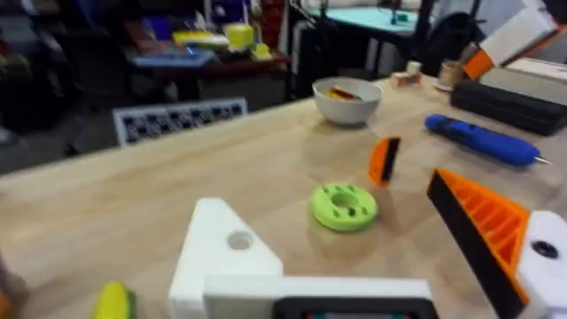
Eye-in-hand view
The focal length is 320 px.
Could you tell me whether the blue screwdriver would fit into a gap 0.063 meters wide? yes
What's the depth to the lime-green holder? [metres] 0.463 meters
